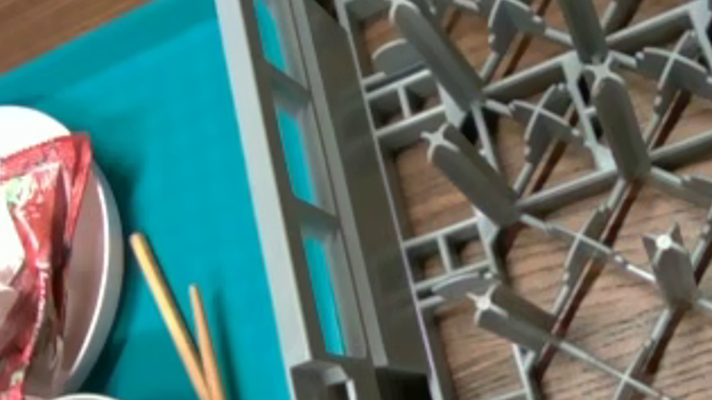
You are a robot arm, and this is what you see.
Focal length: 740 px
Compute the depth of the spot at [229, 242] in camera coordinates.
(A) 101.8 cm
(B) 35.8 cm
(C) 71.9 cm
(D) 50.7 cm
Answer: B
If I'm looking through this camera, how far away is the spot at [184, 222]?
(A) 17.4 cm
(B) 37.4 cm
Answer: B
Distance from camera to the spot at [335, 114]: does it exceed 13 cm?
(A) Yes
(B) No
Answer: A
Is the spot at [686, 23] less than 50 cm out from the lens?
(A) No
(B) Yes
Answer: B
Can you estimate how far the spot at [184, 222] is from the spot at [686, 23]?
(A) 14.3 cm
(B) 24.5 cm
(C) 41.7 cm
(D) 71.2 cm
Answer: B
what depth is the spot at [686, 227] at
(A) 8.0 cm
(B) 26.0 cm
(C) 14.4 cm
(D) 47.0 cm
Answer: B
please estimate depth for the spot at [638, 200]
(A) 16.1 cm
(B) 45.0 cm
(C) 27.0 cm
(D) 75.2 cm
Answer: C
